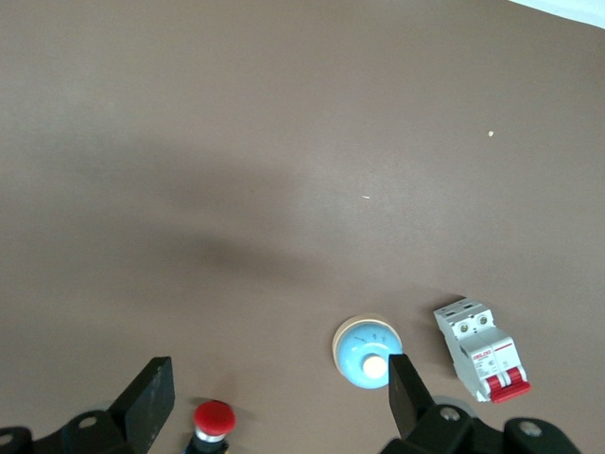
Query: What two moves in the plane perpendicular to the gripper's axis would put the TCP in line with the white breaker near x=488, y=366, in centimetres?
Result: right by 15.7, then down by 6.3
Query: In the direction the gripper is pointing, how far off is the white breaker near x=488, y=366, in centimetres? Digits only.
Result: 11.5
